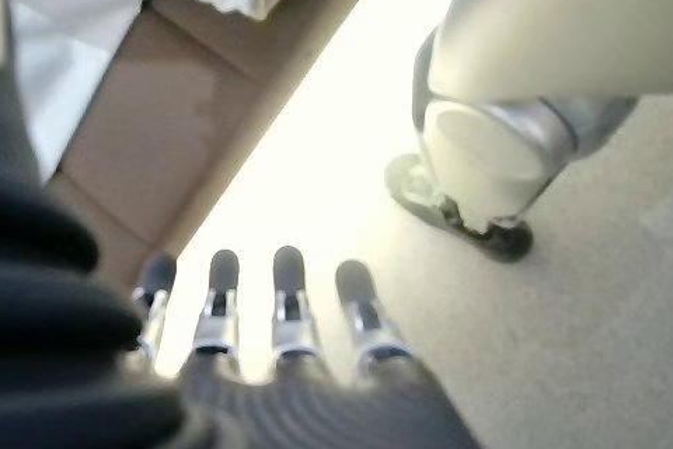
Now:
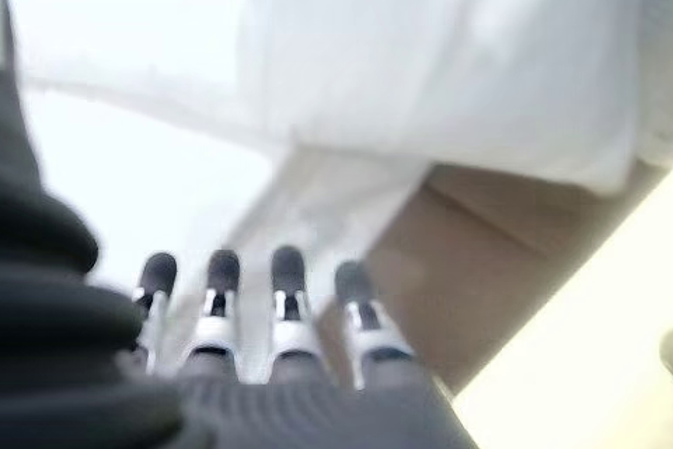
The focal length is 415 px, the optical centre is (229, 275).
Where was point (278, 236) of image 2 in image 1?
hidden
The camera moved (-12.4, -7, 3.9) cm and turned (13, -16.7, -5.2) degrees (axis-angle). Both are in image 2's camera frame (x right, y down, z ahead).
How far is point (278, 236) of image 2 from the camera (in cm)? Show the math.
Same point in image 1: hidden, so can't triangulate
Estimated depth ≈ 46.5 cm
